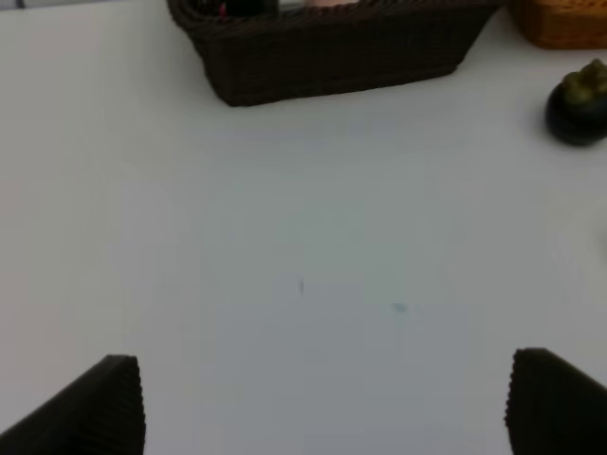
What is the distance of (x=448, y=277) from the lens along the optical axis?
416 millimetres

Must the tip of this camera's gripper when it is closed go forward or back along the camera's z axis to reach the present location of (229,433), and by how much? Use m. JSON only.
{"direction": "forward", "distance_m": 0.221}

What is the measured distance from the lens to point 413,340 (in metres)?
0.39

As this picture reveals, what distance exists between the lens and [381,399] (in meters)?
0.36

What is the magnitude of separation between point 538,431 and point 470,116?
44.6 centimetres

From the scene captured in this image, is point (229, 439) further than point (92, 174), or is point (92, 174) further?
point (92, 174)

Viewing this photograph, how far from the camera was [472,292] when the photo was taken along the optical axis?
1.344ft

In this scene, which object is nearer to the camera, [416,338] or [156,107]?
[416,338]

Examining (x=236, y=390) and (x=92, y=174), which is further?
(x=92, y=174)

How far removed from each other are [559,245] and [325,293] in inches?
7.22

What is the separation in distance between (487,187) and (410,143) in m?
0.07

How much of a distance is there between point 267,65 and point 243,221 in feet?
0.45

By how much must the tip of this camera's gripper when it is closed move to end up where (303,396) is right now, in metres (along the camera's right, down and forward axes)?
(-0.007, 0.073, 0.236)

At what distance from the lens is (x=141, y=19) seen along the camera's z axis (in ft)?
1.92

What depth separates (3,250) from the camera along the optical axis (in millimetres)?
414

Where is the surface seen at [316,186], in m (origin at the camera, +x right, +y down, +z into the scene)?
(0.006, -0.036, 0.463)

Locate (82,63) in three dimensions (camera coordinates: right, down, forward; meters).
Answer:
(-0.210, -0.155, 0.540)

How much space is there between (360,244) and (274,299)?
0.260ft

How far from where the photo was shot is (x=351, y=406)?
1.171 feet

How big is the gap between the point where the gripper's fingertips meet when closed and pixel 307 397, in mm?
246

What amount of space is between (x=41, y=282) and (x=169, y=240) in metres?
0.09

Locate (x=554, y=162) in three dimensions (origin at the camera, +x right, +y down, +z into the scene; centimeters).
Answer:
(20.8, -5.8, 49.1)

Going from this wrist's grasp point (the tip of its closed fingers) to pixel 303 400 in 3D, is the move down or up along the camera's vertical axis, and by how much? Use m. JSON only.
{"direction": "down", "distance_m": 0.075}

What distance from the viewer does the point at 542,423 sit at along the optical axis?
10.7 cm

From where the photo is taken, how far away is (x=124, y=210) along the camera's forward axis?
0.44 metres
